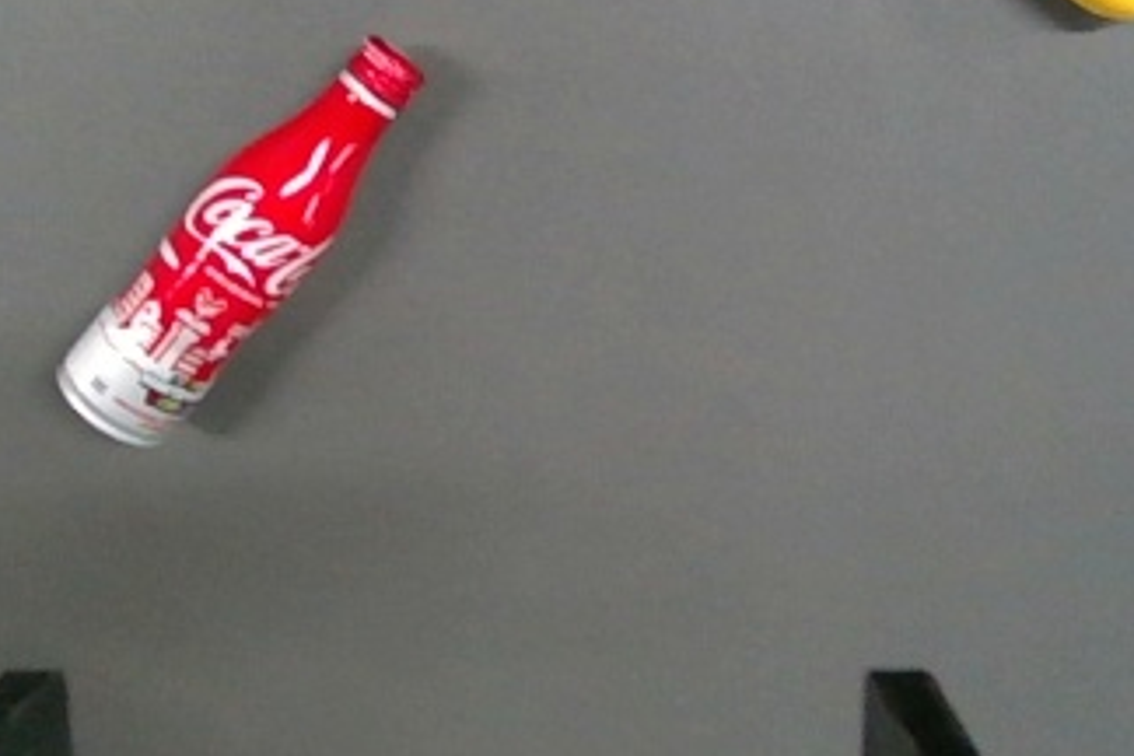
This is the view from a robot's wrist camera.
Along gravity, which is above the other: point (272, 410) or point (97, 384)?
point (97, 384)
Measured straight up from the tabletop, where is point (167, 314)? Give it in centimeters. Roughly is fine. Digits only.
4
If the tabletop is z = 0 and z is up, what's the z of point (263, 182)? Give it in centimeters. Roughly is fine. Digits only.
4
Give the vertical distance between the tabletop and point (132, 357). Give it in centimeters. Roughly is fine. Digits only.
4
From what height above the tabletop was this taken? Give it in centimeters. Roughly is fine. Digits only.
56
